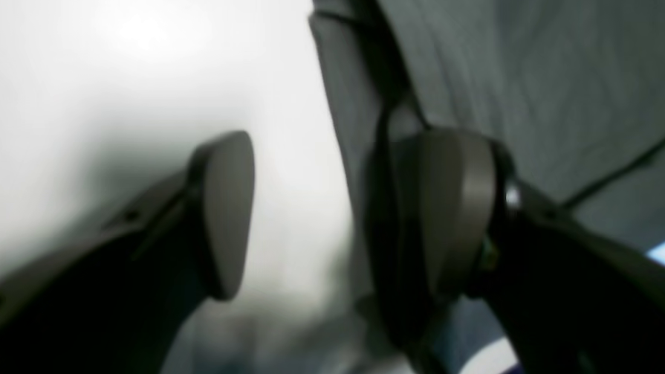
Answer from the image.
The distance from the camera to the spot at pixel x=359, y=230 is 146 millimetres.
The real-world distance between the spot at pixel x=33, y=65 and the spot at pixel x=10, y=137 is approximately 19 millimetres.
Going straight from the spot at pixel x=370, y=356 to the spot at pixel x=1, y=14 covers 157 millimetres.
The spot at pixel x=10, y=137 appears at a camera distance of 104 millimetres.
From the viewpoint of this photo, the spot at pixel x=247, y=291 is 136 millimetres away.
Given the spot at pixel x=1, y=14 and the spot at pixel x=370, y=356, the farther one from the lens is the spot at pixel x=370, y=356.
